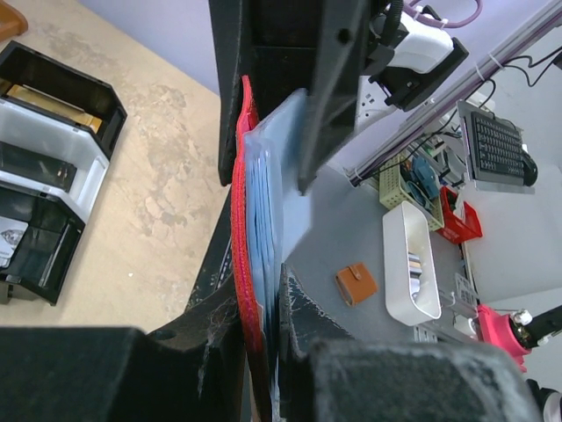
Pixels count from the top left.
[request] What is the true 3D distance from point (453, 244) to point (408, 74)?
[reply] 2905 millimeters
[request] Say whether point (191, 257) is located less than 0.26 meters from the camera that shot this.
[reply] No
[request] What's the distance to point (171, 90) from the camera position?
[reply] 772 millimeters
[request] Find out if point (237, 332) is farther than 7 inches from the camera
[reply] No
